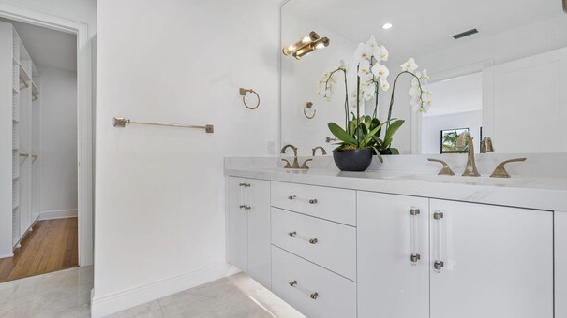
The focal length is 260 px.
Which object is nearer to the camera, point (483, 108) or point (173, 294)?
point (483, 108)

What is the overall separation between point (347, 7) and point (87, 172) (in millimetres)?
2438

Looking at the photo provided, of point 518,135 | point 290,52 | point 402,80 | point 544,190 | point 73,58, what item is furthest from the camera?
point 73,58

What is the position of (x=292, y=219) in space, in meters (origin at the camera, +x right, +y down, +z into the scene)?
(0.05, 0.32, 1.35)

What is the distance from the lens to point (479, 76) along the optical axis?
1188mm

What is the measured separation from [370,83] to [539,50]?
2.28 ft

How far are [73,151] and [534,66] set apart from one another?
530cm

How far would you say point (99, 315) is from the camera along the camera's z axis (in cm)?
149

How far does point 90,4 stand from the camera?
83.5 inches

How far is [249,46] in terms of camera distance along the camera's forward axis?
2.15 m

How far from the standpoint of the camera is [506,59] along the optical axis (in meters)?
1.13

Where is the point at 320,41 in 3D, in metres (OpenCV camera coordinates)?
(0.28, -0.90, 1.99)

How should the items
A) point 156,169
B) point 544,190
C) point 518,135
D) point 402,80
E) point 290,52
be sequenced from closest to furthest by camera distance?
point 544,190, point 518,135, point 402,80, point 156,169, point 290,52

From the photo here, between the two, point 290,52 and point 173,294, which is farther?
point 290,52

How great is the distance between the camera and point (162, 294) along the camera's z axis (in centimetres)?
171

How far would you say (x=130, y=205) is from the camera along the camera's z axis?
5.33ft

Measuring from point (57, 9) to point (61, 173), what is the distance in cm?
296

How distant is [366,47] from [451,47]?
1.38ft

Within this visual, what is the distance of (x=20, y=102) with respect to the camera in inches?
114

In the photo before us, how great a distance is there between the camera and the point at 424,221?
2.78 feet

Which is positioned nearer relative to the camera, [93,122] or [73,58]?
[93,122]

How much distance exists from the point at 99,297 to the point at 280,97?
1894 millimetres

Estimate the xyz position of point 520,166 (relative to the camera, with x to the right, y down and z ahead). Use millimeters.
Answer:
(988, 30, 1084)
